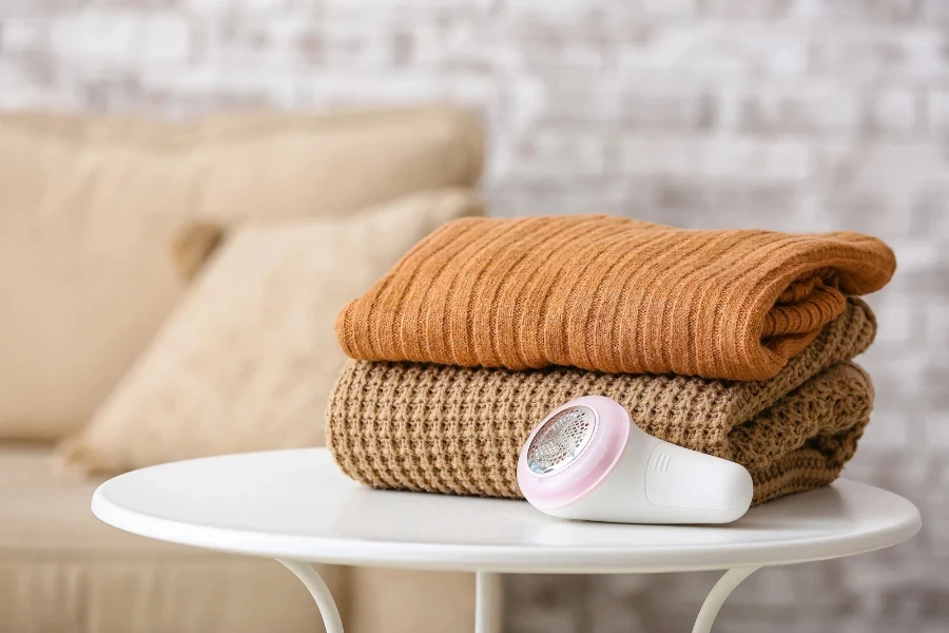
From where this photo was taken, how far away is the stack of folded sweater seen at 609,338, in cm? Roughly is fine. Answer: 92 centimetres
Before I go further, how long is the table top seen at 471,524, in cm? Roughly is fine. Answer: 44 centimetres
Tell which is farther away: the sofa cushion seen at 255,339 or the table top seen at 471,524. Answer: The sofa cushion
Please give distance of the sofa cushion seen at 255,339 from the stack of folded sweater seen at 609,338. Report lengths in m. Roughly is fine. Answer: 0.58 metres
